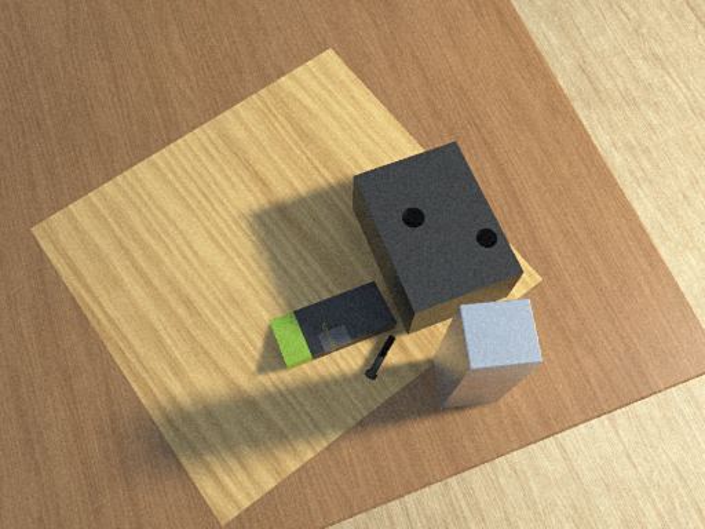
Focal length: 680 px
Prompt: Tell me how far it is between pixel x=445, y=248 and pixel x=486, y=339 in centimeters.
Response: 15

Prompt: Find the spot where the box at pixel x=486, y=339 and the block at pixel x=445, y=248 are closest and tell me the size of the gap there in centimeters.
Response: 3

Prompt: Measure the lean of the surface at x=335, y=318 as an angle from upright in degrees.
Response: 70

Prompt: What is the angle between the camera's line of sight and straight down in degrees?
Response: 22

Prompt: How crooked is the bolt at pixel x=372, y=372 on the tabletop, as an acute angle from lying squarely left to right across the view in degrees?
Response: 60

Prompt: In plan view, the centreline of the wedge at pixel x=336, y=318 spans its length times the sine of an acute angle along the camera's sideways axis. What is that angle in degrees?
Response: 66

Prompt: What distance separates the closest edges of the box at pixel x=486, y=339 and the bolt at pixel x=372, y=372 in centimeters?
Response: 4

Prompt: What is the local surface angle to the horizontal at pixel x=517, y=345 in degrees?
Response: 0

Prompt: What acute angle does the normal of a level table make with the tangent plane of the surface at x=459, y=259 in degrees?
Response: 90

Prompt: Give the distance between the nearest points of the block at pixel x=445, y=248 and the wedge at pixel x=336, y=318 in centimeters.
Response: 1

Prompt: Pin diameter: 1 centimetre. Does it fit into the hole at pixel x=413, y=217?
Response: Yes

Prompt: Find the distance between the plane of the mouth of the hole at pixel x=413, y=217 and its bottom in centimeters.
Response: 3

